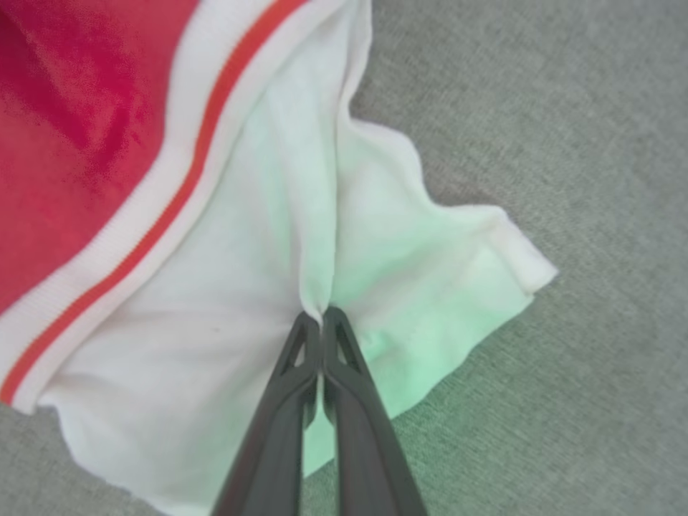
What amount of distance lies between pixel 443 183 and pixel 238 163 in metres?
0.055

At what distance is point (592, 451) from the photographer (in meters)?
0.116

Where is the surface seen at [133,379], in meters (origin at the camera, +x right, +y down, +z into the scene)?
(-0.054, 0.031, 0.087)

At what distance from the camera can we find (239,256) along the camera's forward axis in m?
0.089

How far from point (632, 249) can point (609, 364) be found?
0.035 metres

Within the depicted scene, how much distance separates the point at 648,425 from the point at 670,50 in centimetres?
11.8

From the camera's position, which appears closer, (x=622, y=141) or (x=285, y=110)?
(x=285, y=110)

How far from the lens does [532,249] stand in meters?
0.098

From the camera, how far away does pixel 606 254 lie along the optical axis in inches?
4.39

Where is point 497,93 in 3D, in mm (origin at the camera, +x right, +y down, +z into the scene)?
(43, -46, 103)

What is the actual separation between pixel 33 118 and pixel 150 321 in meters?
0.058

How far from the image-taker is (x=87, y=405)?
0.085 metres

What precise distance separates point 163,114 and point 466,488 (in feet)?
0.444

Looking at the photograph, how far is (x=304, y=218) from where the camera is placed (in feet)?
0.282

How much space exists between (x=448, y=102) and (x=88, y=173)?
0.315 feet

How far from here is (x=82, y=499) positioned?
0.099 metres

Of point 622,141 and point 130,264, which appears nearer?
point 130,264

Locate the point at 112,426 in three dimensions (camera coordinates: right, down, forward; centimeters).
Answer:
(-5.9, 4.3, 8.6)

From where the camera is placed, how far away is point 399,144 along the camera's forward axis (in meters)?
0.088

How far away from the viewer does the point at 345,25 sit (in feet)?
0.277
